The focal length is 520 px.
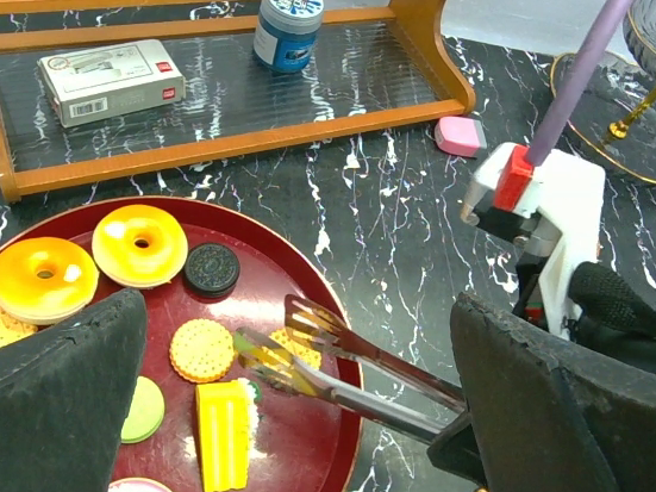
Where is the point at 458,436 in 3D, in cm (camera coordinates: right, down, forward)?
(6.6, 9.6, 26.2)

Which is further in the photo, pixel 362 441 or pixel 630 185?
pixel 630 185

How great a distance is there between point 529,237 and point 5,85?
1.588 ft

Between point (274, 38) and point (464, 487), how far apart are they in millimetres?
444

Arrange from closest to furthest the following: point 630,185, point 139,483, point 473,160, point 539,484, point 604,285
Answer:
point 539,484
point 604,285
point 139,483
point 473,160
point 630,185

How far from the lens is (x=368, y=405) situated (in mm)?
318

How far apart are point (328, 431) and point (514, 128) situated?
1.465 ft

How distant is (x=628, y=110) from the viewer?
73.2cm

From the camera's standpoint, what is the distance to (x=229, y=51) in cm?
56.9

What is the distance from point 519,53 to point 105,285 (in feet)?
2.10

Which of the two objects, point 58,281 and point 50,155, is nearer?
point 58,281

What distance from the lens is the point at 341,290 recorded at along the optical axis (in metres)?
0.46

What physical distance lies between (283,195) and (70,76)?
0.21 metres

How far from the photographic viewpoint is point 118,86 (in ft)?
1.44

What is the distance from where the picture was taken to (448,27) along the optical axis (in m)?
0.71

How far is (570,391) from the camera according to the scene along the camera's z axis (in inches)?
3.45

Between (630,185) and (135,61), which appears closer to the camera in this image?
(135,61)

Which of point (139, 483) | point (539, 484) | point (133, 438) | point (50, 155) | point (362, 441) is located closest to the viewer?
point (539, 484)

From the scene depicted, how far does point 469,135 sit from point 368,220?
0.17 m

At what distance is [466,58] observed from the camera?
2.276 feet

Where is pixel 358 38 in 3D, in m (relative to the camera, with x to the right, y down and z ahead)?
(0.039, -0.262, 0.650)

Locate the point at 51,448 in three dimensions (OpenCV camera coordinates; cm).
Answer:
(-5.0, 3.6, 9.0)

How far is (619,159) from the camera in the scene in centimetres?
66.6
